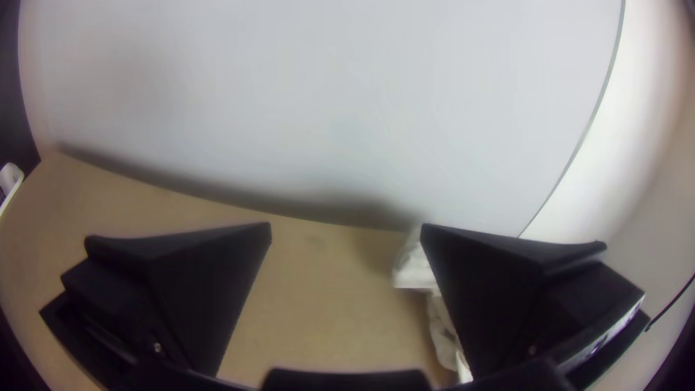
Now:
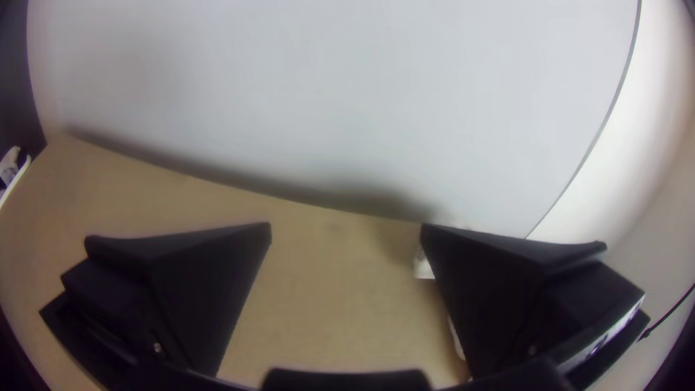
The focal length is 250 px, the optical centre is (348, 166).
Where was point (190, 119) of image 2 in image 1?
[178, 136]
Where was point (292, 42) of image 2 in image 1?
[269, 60]
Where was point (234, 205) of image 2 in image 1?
[220, 221]
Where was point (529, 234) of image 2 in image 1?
[520, 237]
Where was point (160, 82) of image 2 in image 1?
[147, 101]
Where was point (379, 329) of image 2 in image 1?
[360, 338]
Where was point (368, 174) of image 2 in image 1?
[350, 185]
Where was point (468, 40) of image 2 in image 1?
[443, 48]
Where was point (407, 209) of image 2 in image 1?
[392, 218]
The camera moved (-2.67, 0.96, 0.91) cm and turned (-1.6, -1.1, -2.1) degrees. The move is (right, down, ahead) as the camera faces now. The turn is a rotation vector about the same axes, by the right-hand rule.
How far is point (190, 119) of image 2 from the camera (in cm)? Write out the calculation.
Match in image 1: (178, 136)
Lens distortion: too large to triangulate
Depth by eye ≈ 45.6 cm
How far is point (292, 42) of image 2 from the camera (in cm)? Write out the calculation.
Match in image 1: (269, 60)
Lens distortion: too large to triangulate
Depth by eye ≈ 36.3 cm
